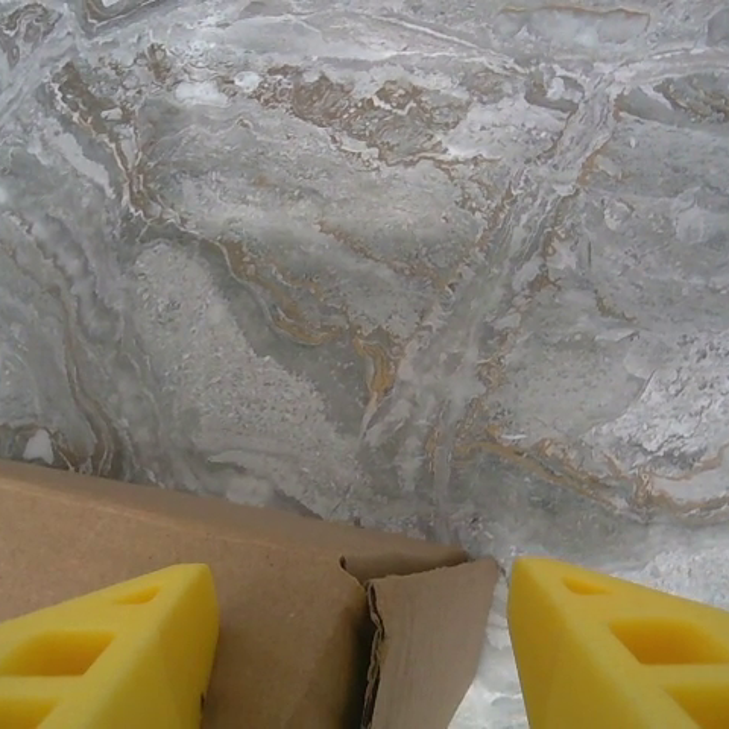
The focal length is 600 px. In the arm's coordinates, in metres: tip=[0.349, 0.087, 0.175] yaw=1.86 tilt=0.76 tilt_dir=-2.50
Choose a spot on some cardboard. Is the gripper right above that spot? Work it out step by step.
Cardboard: at (356, 626)
Where the gripper would land: (362, 589)
Error right in the image ≈ 0.001 m
Error up in the image ≈ -0.004 m
Image right, in the arm's axes = (cos(yaw), sin(yaw)) = (cos(1.86), sin(1.86)) = (-0.285, 0.958)
Image up, in the arm's axes = (-sin(yaw), cos(yaw)) = (-0.958, -0.285)
Move = error right × image right + error up × image up = 0.001 × (-0.285, 0.958) + (-0.004) × (-0.958, -0.285) = (0.004, 0.002) m
Target = tip + move = (0.349, 0.087) + (0.004, 0.002) = (0.353, 0.089) m
Length of the move = √(0.004² + 0.002²) = 0.004 m
Lined up (within 0.02 m)? 0.004 < 0.02, so yes
